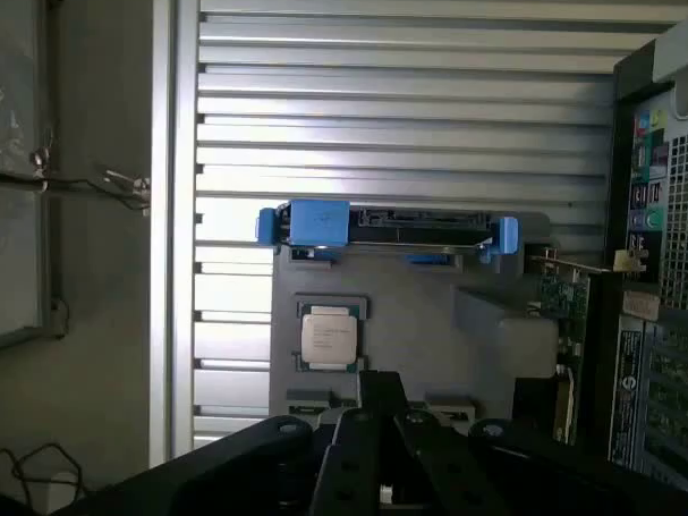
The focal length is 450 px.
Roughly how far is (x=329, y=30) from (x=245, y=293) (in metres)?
0.219

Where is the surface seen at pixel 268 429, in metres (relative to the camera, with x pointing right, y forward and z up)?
(-0.018, 0.105, -0.041)

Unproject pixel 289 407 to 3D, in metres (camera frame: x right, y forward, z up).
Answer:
(-0.041, 0.335, -0.113)

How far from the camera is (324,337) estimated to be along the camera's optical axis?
1.114 ft

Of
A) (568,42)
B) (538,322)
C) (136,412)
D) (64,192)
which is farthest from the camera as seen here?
(136,412)

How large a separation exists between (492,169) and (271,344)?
22.3 cm

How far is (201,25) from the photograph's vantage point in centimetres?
35.1

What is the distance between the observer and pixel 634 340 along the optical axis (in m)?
0.337

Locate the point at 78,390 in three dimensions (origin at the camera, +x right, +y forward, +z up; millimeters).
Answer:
(-730, 1208, -365)

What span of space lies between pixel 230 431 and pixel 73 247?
41.41 inches

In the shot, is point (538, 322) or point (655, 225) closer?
point (538, 322)

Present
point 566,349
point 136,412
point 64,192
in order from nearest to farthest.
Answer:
point 566,349
point 64,192
point 136,412

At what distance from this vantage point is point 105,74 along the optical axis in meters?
1.143

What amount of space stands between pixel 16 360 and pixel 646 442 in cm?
143.6

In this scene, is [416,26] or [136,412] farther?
[136,412]

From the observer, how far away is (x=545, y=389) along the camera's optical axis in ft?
0.962

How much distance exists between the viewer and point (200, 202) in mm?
358

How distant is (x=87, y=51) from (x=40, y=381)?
0.897 meters

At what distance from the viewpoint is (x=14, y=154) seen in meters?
1.018

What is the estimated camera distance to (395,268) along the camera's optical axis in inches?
13.83

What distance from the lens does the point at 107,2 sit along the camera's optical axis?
1139 millimetres

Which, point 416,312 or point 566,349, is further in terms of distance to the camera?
point 416,312

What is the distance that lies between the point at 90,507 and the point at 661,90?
14.77 inches
